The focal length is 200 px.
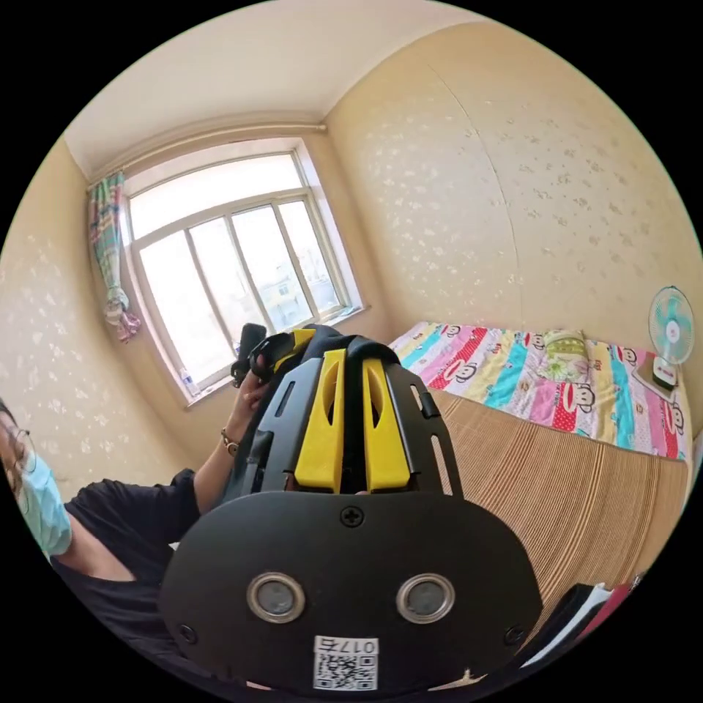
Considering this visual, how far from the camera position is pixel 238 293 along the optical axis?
159.6 centimetres

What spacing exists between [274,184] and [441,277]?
6.192ft

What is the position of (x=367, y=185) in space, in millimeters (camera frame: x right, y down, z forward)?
(132, -1598, 1502)

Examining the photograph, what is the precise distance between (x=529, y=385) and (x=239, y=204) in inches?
100.40

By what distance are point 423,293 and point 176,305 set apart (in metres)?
2.159

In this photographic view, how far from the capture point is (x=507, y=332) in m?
1.203

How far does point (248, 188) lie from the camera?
1445 mm

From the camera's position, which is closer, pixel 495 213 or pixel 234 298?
pixel 495 213

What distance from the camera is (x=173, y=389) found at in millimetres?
1242

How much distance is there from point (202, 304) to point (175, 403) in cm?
84.7

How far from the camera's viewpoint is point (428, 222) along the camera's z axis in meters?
1.323

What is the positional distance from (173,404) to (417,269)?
92.07 inches

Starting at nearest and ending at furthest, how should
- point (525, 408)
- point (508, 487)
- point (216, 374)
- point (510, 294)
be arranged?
point (508, 487), point (525, 408), point (510, 294), point (216, 374)

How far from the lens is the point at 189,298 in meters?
1.371

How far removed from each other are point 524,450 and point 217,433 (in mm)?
2014

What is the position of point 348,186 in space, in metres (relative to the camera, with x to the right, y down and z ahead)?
(-0.048, -1.744, 1.653)

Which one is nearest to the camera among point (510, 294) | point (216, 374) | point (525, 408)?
point (525, 408)

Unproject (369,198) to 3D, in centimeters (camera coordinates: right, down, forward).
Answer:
(15.4, -150.1, 157.7)

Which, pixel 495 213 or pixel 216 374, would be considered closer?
pixel 495 213

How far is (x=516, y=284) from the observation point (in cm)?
104.3

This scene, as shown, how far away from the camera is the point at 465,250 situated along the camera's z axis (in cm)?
122.4

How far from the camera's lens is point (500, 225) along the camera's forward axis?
0.933m

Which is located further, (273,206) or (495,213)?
(273,206)
